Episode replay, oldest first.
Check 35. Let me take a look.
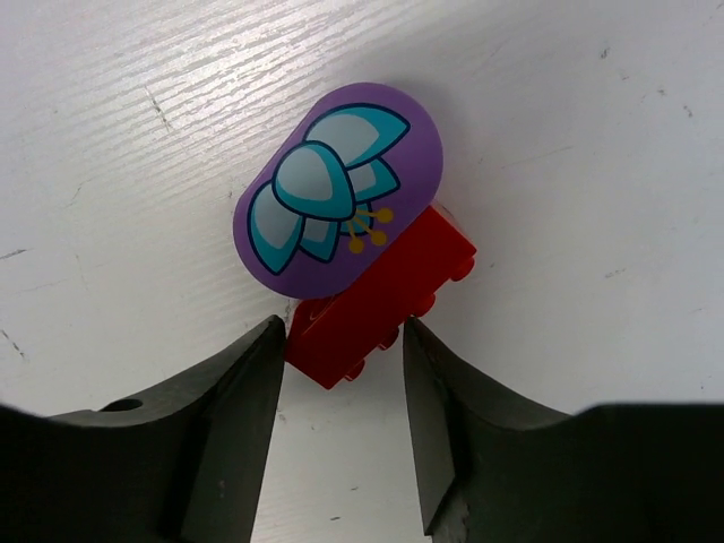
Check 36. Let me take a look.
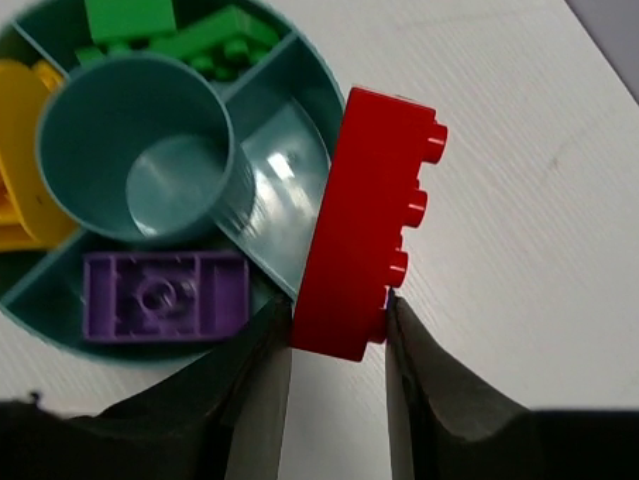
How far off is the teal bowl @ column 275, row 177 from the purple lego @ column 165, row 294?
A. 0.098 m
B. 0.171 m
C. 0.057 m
A.

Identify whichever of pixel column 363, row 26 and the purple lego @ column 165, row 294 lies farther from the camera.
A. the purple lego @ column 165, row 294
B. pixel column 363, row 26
B.

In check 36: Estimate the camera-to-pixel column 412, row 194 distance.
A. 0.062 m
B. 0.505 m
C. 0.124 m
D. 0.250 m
C.

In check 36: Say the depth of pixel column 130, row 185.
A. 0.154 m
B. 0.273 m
B.

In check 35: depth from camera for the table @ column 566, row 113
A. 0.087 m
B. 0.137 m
B.

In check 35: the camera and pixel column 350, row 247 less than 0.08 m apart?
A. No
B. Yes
A.

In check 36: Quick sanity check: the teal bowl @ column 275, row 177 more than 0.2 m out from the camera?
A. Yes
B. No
A.

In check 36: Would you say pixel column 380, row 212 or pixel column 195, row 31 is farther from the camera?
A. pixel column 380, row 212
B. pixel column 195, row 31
B.

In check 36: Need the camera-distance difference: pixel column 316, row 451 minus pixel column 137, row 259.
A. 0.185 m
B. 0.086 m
B.

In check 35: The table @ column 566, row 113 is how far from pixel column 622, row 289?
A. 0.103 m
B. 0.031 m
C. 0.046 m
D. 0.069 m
D.

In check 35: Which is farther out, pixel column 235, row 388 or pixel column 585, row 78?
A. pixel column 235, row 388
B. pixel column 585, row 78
B.

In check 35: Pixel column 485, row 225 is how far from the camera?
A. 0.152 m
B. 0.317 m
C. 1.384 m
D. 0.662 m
A.

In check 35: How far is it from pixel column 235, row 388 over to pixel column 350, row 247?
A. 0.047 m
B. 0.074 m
A.

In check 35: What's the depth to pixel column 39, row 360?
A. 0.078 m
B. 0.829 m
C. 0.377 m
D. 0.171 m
D.

